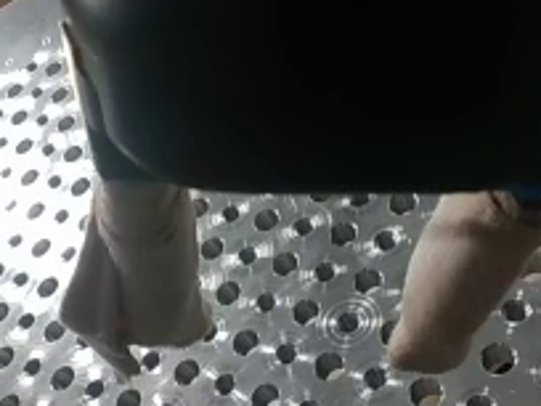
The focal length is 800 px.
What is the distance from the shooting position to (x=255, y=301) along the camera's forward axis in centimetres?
24.0

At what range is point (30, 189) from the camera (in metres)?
0.313

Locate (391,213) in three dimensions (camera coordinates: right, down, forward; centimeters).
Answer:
(3.6, 0.3, 24.1)

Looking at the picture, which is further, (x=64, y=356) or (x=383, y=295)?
(x=64, y=356)

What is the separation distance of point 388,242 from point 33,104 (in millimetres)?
183

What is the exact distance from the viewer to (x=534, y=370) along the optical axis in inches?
7.66

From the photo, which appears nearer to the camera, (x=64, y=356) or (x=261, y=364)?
(x=261, y=364)

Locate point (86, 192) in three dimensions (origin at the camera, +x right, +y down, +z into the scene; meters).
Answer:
(-0.069, -0.004, 0.301)

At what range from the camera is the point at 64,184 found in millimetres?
307

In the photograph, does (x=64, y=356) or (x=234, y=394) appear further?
(x=64, y=356)

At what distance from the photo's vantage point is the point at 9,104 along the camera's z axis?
0.353 meters

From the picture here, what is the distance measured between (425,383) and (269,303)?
0.055 metres

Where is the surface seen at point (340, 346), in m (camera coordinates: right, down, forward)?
(0.019, 0.039, 0.219)

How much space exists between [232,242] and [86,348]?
0.057 metres

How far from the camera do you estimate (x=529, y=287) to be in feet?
0.686

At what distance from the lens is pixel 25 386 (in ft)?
0.826

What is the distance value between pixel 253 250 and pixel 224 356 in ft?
0.121

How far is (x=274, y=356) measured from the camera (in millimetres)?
225

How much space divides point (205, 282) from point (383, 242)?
5.7 centimetres

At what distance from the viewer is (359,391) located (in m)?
0.208

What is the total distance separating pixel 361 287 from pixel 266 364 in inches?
1.37
